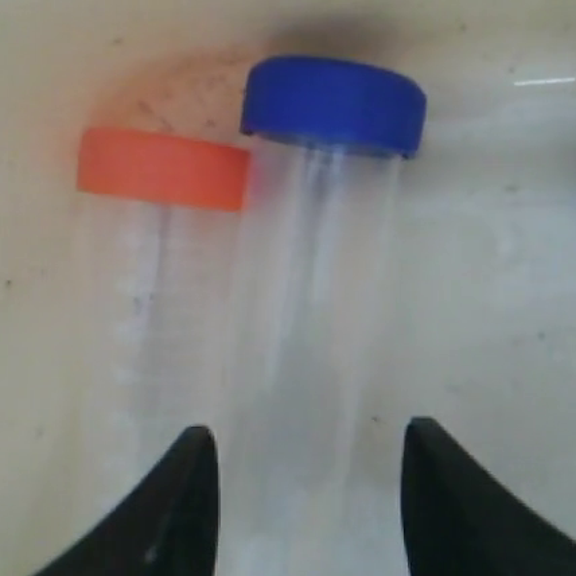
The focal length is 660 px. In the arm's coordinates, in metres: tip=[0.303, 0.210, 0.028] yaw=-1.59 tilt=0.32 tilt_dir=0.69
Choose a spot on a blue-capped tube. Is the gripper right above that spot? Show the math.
Blue-capped tube: at (326, 269)
Spot straight below the gripper: (325, 430)
Offset right in the image ≈ -0.001 m
Offset up in the image ≈ 0.034 m
Image right, in the arm's axes = (cos(yaw), sin(yaw)) = (cos(-1.59), sin(-1.59)) = (-0.019, -1.000)
Image up, in the arm's axes = (-sin(yaw), cos(yaw)) = (1.000, -0.019)
Move = offset right · image right + offset up · image up = -0.001 · (-0.019, -1.000) + 0.034 · (1.000, -0.019) = (0.034, 0.000) m
New position = tip + move = (0.303, 0.210) + (0.034, 0.000) = (0.337, 0.210) m
Distance to move = √(0.034² + 0.000²) = 0.034 m
Lined up (within 0.02 m)? 0.034 ≥ 0.02, so no
